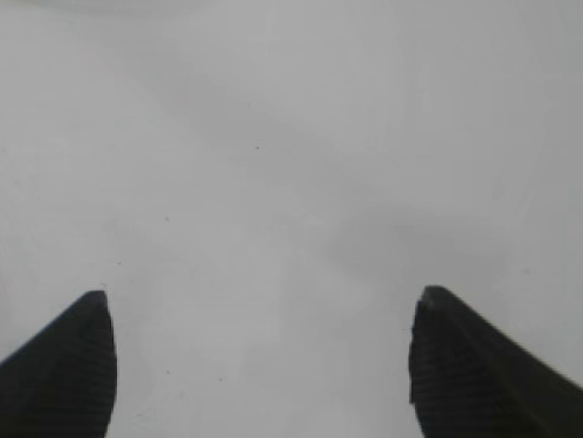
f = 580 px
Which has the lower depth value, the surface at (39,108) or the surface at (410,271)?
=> The surface at (39,108)
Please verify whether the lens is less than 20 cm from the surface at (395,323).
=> No
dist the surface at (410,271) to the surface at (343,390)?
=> 7.3 cm
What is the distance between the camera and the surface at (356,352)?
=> 32.1 cm
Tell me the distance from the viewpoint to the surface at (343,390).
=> 32.2 cm
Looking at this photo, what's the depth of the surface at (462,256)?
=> 32.4 cm
